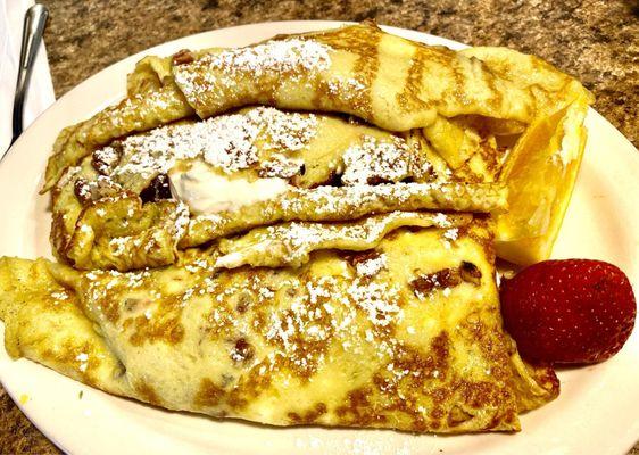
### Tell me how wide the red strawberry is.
3.2 cm

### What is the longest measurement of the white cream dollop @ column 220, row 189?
3.9 cm

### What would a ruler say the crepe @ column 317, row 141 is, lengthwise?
19.1 cm

